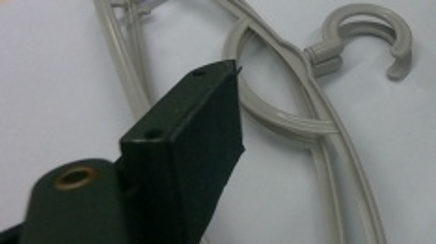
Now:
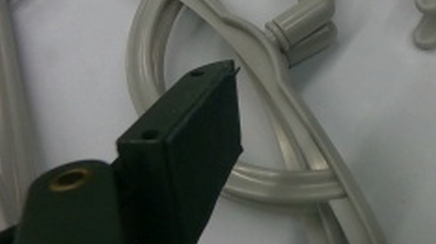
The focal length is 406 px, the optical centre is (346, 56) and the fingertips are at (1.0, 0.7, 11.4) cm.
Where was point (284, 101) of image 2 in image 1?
[311, 87]
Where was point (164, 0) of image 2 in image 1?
[245, 30]
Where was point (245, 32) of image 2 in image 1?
[291, 51]
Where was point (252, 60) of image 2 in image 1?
[295, 65]
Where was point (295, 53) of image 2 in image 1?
[318, 69]
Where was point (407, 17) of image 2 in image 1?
[385, 61]
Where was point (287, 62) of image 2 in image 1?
[314, 72]
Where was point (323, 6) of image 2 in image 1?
[338, 44]
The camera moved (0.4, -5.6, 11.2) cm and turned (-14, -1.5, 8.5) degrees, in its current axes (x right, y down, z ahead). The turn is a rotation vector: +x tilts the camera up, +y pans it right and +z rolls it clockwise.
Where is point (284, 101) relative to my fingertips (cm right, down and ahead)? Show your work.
Match in image 1: (311, 87)
Lens distortion: small
Corrected for the turn = (311, 87) rotated by (14, 1.5, -8.5) degrees = (319, -8)
Shift in y = -8 − 101 = -109 px
Pixels from centre = -8 − 56 = -64 px
Depth = (focal length × move down − pixels from centre × move ahead) / shift = (406 × (-5.6) − (-64) × 11.2) / (-109) = (-2273.6 − (-716.8)) / (-109) = -1556.8 / (-109) = 14.3 cm
Right of the camera = (x − centre x) × depth / focal length = (284 − 346) × 14.3 / 406 = -2.2 cm
Down from the camera = (y − centre y) × depth / focal length = (101 − 56) × 14.3 / 406 = 1.6 cm
From the fingertips = (right, down, depth) − fingertips = (-2.2, 1.6, 14.3) − (1.0, 0.7, 11.4) = (-3.2, 0.9, 2.9) cm
Between the fingers? no
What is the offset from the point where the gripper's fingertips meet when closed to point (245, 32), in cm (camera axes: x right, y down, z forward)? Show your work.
Match in image 1: (291, 51)
Lens distortion: small
Corrected for the turn = (291, 51) rotated by (14, 1.5, -8.5) degrees = (293, -42)
Shift in y = -42 − 32 = -74 px
Pixels from centre = -42 − 56 = -98 px
Depth = (focal length × move down − pixels from centre × move ahead) / shift = (406 × (-5.6) − (-98) × 11.2) / (-74) = (-2273.6 − (-1097.6)) / (-74) = -1176 / (-74) = 15.9 cm
Right of the camera = (x − centre x) × depth / focal length = (245 − 346) × 15.9 / 406 = -4.0 cm
Down from the camera = (y − centre y) × depth / focal length = (32 − 56) × 15.9 / 406 = -0.9 cm
From the fingertips = (right, down, depth) − fingertips = (-4.0, -0.9, 15.9) − (1.0, 0.7, 11.4) = (-5.0, -1.6, 4.5) cm
Between the fingers? no
